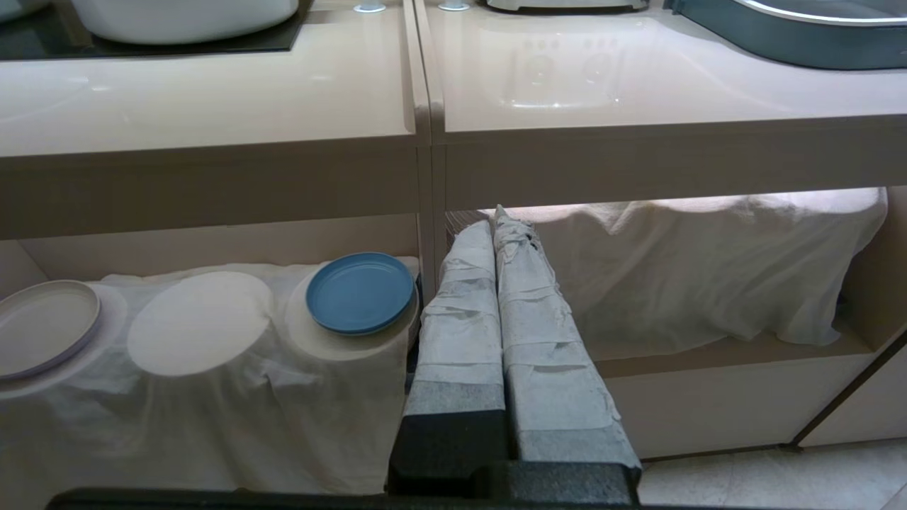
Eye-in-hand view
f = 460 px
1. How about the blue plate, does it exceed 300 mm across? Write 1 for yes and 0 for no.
0
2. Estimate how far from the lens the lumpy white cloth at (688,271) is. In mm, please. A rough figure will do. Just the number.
781
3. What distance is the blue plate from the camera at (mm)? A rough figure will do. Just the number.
845
